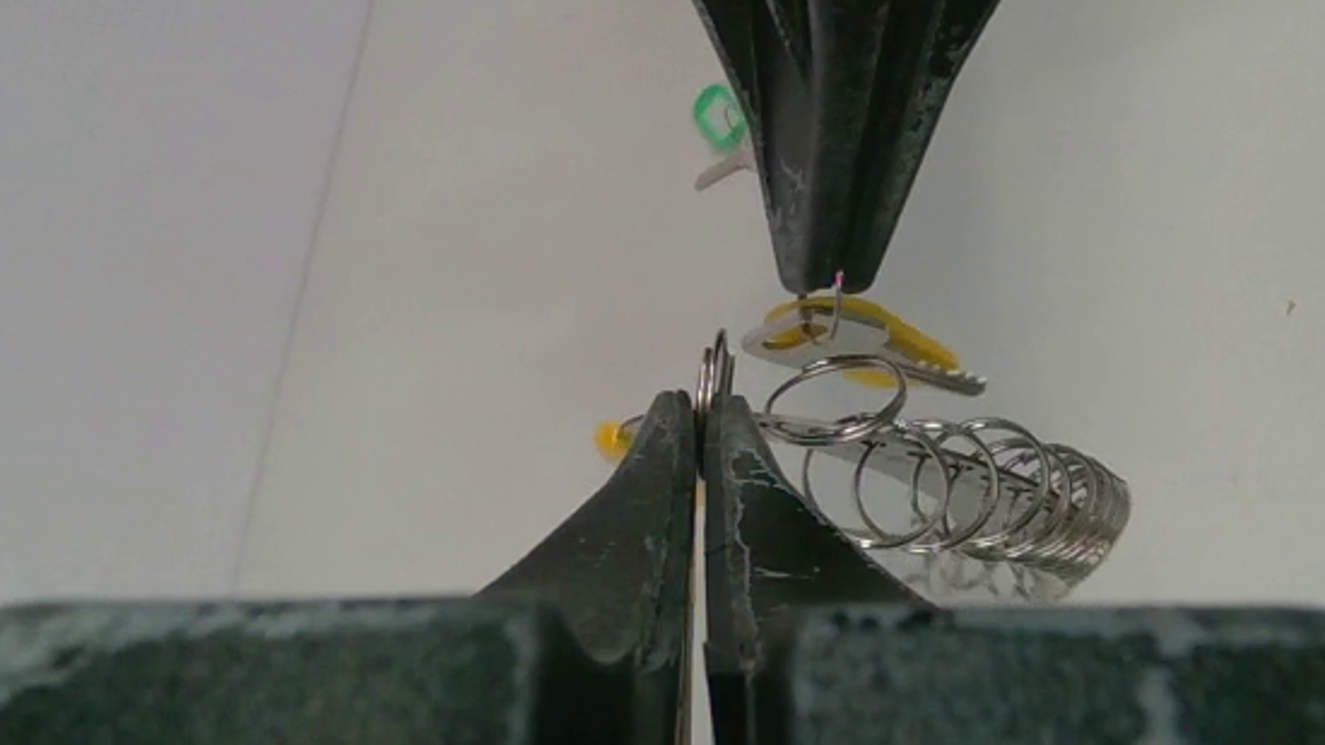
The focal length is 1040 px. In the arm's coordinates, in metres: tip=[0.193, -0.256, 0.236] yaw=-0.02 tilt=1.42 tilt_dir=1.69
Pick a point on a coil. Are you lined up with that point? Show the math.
Coil: at (1010, 500)
Going straight down, the gripper lands at: (1200, 634)
Gap right in the picture ≈ 0.022 m (as if seen from straight overhead; perspective puts the point's pixel left of the landing spot)
Gap up in the picture ≈ -0.004 m
Picture right, in the arm's axes = (cos(yaw), sin(yaw)) = (cos(-0.02), sin(-0.02)) = (1.000, -0.020)
Picture up, in the arm's axes = (-sin(yaw), cos(yaw)) = (0.020, 1.000)
Move = gap right · picture right + gap up · picture up = 0.022 · (1.000, -0.020) + (-0.004) · (0.020, 1.000) = (0.022, -0.004) m
New position = tip + move = (0.193, -0.256) + (0.022, -0.004) = (0.215, -0.260) m
Distance to move = √(0.022² + (-0.004)²) = 0.022 m
Lined up (within 0.02 m)? 0.022 ≥ 0.02, so no
